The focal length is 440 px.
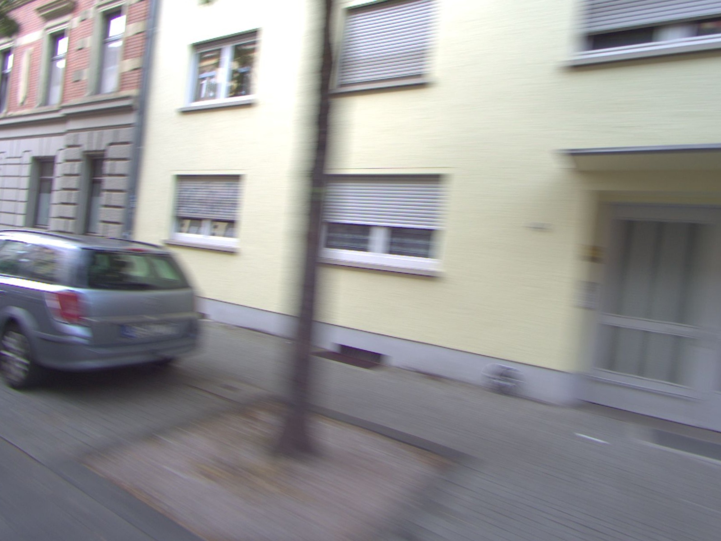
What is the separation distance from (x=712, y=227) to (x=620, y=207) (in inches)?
39.7

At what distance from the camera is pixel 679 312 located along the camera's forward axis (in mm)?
5344

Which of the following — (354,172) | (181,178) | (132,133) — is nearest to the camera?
(354,172)

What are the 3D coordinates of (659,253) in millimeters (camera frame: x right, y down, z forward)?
(3735, -210, 5474)

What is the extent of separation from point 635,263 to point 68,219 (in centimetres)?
1308

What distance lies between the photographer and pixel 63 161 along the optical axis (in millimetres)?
12354

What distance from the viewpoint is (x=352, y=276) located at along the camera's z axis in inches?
289

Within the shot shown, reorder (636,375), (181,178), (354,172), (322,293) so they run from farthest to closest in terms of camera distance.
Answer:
(181,178) > (354,172) > (636,375) > (322,293)

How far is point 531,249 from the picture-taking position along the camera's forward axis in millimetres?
5899

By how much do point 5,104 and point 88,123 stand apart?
17.6 feet

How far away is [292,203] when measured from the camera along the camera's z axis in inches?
320

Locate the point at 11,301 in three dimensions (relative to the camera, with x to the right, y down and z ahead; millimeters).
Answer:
(-3320, 283, 4303)

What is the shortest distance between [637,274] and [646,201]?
89cm

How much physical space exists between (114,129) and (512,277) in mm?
10197

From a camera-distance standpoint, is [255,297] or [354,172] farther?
[255,297]

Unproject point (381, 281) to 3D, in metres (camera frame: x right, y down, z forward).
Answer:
(0.34, 0.16, 7.08)

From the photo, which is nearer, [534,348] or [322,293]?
[322,293]

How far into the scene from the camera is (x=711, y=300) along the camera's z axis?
5.20 metres

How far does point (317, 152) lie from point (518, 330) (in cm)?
398

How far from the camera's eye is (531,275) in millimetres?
5876

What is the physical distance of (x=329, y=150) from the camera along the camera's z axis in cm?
318

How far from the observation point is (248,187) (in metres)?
8.76

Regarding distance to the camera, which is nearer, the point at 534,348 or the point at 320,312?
the point at 320,312
